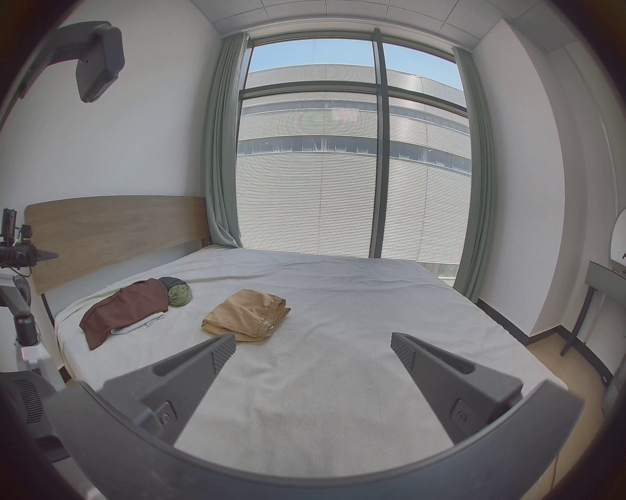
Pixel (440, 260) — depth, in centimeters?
141.7 centimeters

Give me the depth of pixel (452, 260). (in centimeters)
139.7 centimeters

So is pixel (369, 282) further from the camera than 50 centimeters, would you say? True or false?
True

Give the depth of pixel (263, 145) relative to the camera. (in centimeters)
141.1 centimeters

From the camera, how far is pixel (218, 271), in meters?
0.925 meters

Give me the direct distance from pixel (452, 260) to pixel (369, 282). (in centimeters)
120.1 centimeters

